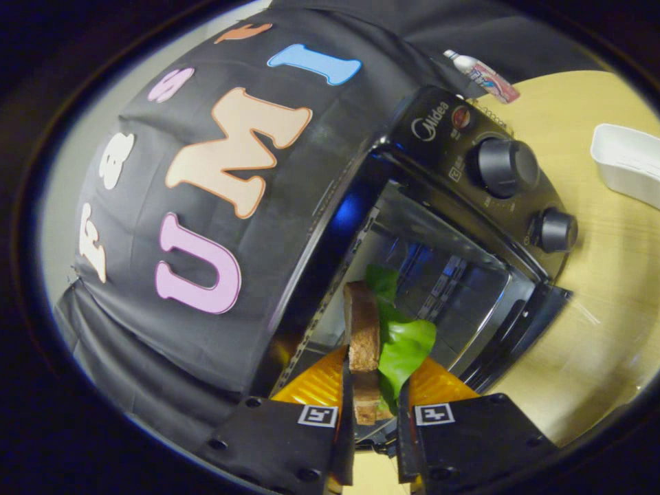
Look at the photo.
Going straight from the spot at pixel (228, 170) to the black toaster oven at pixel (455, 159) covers 22.1 in.
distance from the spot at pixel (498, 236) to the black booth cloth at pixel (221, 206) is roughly 22.6 in
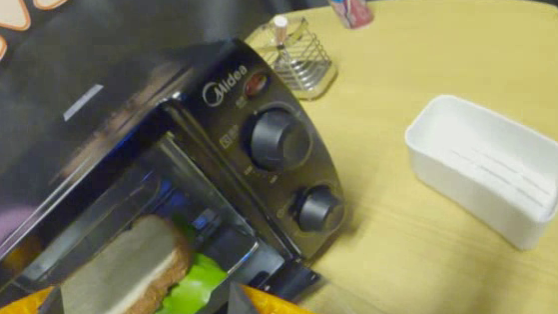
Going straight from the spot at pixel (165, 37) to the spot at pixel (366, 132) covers 17.8 in.
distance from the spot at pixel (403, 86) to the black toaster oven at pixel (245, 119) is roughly 12.0 in
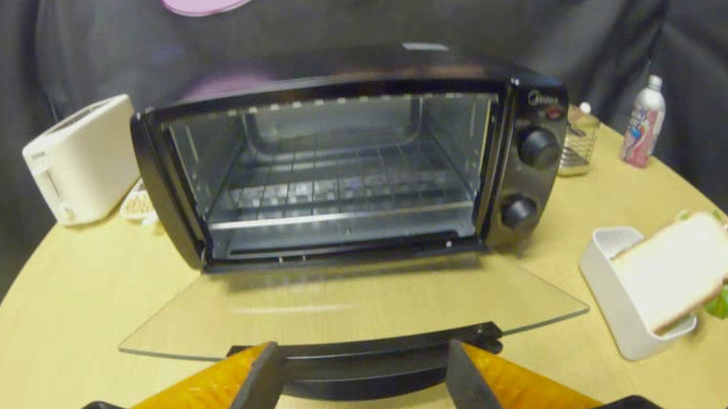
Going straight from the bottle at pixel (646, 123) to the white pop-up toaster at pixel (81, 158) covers 35.4 in.
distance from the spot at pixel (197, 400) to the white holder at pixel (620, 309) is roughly 11.8 in
